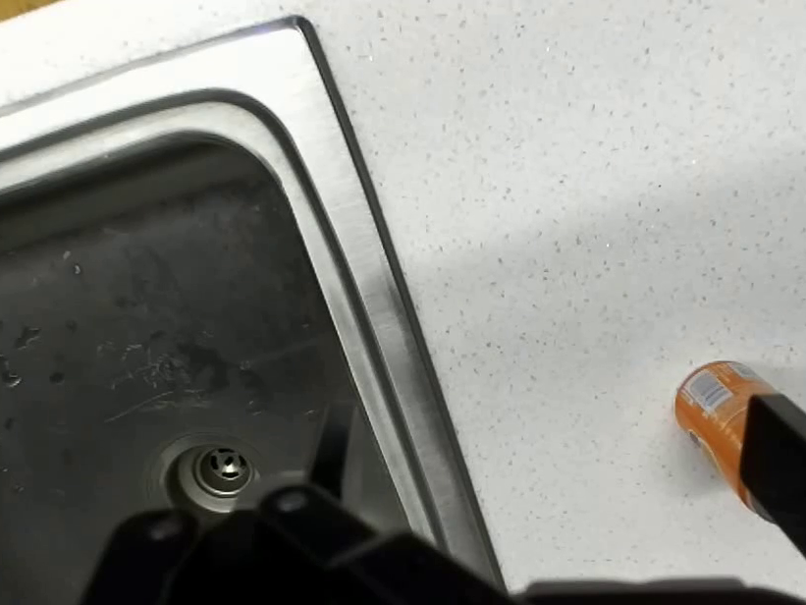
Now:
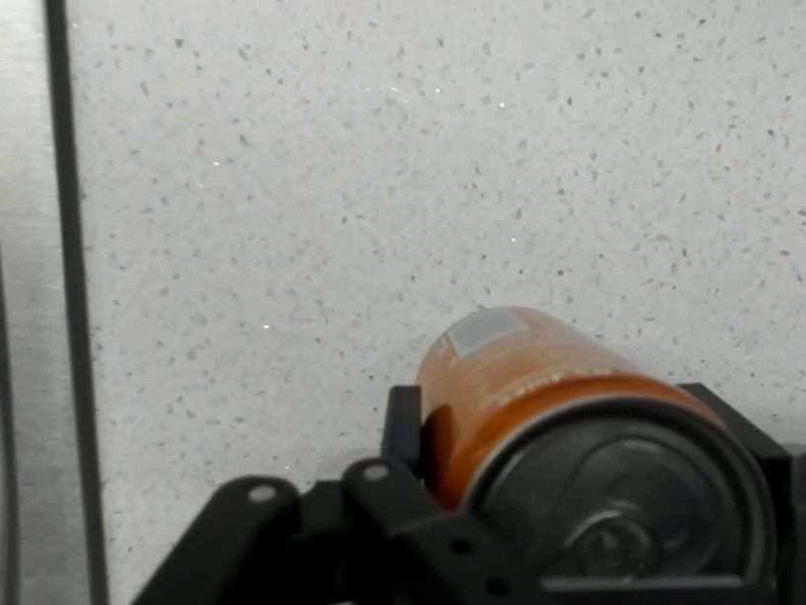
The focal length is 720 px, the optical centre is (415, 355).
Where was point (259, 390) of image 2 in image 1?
[558, 509]
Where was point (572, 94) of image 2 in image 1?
[687, 311]
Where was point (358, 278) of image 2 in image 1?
[596, 438]
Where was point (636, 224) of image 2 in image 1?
[743, 361]
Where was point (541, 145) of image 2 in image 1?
[677, 342]
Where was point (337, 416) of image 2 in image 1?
[603, 508]
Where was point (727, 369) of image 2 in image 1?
out of view
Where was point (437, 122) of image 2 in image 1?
[617, 350]
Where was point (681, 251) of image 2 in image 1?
[773, 365]
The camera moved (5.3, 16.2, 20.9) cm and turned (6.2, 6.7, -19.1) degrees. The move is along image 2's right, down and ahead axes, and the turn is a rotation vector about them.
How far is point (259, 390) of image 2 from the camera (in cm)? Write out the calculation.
In image 1: (558, 509)
Lens distortion: small
Without the rotation = (558, 509) rotated by (-6.2, -6.7, 19.1) degrees = (405, 615)
Shift in y = 615 − 390 = 225 px
Pixels from centre = 615 − 355 = 260 px
Depth = (focal length × move down − pixels from centre × move ahead) ÷ shift = (720 × 16.2 − 260 × 20.9) ÷ 225 = (11664 − 5434) ÷ 225 = 6230 ÷ 225 = 27.7 cm
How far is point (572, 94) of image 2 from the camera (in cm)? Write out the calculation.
In image 1: (687, 311)
Lens distortion: small
Without the rotation = (687, 311) rotated by (-6.2, -6.7, 19.1) degrees = (584, 463)
Shift in y = 463 − 94 = 369 px
Pixels from centre = 463 − 355 = 108 px
Depth = (focal length × move down − pixels from centre × move ahead) ÷ shift = (720 × 16.2 − 108 × 20.9) ÷ 369 = (11664 − 2257.2) ÷ 369 = 9406.8 ÷ 369 = 25.5 cm
